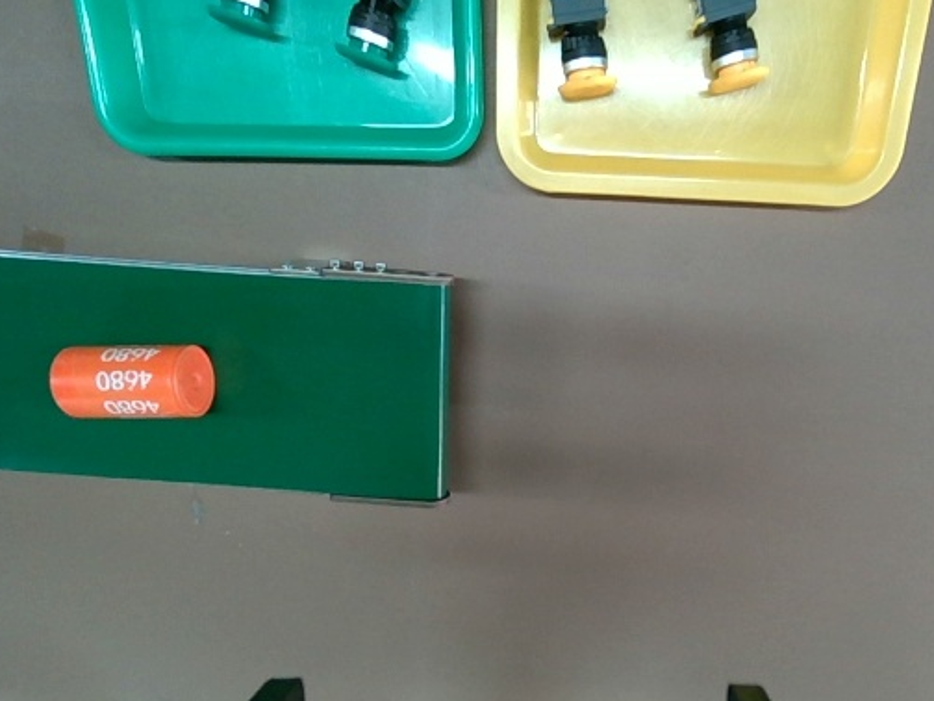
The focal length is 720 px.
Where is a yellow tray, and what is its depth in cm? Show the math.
Position in the image: (814, 136)
Opposite edges: (499, 99), (912, 99)
Apparent span = 912 − 499 = 413 px
Real span ≈ 26.4 cm
Distance from the camera = focal length × real span / apparent span = 720 × 26.4 / 413 = 46.0 cm
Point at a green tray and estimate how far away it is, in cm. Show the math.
Position in the image: (184, 86)
Opposite edges: (89, 76), (482, 76)
Apparent span = 482 − 89 = 393 px
Real span ≈ 25.2 cm
Distance from the camera = focal length × real span / apparent span = 720 × 25.2 / 393 = 46.2 cm
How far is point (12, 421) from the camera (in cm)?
48.7
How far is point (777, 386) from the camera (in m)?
0.545
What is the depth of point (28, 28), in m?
0.469
